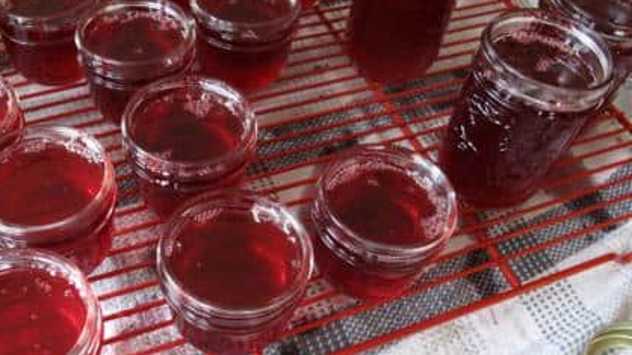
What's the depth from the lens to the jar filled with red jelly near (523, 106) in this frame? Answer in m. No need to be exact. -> roughly 0.47m
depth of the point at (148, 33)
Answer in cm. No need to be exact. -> roughly 52cm
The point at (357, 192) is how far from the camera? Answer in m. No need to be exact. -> roughly 0.48m
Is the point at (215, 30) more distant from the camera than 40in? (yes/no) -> no
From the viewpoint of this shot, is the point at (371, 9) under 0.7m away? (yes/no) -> yes
